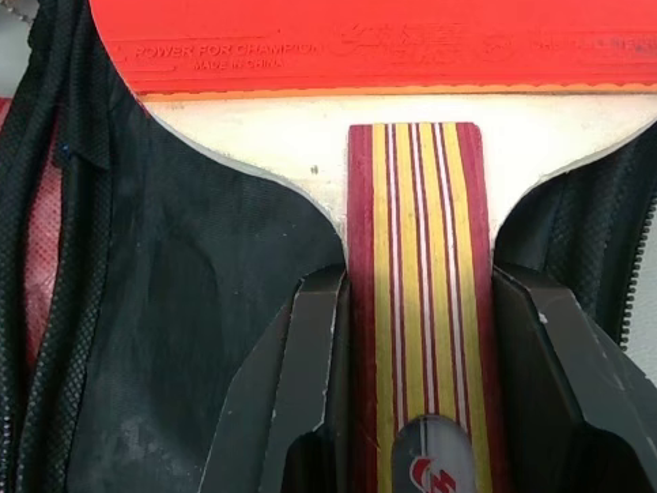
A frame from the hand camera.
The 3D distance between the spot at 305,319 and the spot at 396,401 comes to 1.9 cm.
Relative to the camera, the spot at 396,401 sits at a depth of 7.9 cm.
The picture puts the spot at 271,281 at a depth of 11.9 cm.
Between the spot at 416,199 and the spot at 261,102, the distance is 3.7 cm.
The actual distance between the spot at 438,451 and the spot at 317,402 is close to 2.6 cm.
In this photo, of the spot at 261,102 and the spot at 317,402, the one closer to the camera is the spot at 317,402.
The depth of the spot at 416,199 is 9.2 cm.
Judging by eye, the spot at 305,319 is 7.5 cm from the camera.
